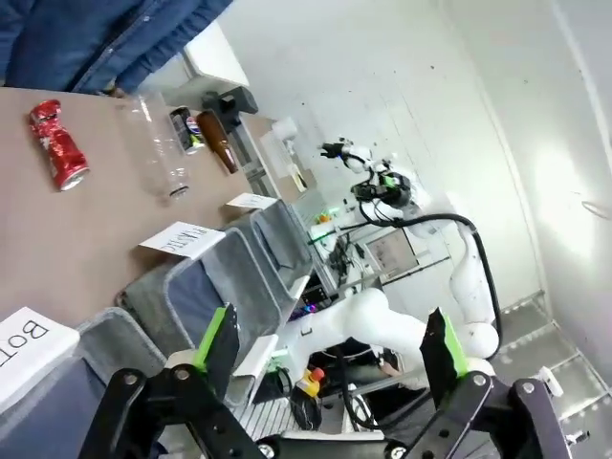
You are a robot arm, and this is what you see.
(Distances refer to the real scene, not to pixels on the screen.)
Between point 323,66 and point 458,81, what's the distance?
1.40 meters.
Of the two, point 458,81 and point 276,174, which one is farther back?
Point 458,81.
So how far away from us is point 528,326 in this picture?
3.44 meters.
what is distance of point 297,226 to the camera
1.04 meters.
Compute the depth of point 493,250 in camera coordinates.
3.45 meters.
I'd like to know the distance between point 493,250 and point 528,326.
1.08 meters.
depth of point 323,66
3.30 meters.
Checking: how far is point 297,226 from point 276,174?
1.09 meters.
